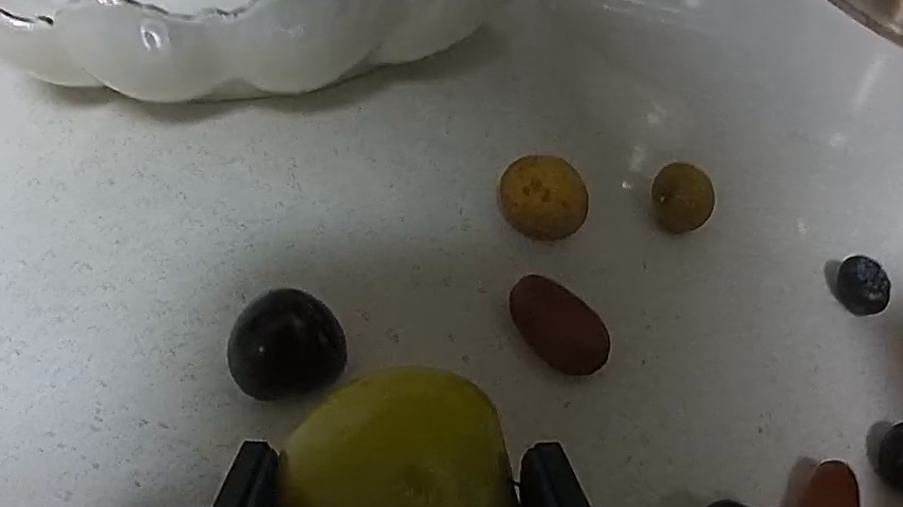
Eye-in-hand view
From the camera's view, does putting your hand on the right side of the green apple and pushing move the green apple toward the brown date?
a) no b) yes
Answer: a
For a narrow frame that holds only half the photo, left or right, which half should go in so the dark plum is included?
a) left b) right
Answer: a
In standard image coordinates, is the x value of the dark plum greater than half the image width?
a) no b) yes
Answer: a
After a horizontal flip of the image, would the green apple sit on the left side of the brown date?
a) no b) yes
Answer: a
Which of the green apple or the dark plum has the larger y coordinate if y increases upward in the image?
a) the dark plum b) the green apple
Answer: a
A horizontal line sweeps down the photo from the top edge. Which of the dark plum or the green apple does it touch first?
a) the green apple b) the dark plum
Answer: b
